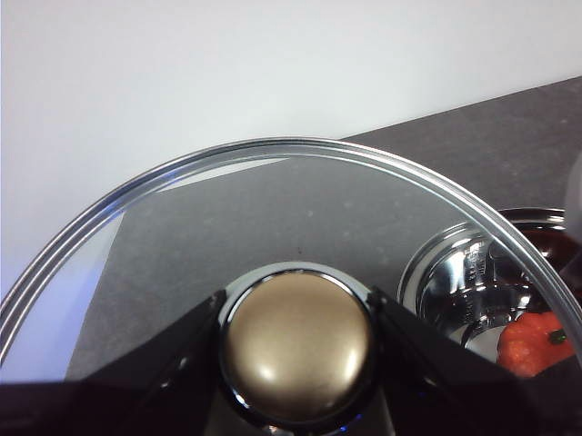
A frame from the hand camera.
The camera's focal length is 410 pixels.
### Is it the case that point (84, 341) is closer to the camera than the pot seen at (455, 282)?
No

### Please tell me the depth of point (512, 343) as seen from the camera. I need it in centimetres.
About 35.3 centimetres

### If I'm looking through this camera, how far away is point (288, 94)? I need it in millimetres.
About 771 millimetres

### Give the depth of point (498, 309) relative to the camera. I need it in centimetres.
About 43.6 centimetres

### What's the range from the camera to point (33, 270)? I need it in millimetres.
About 166 millimetres

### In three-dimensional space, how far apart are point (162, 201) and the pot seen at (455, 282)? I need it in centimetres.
About 61.9 centimetres

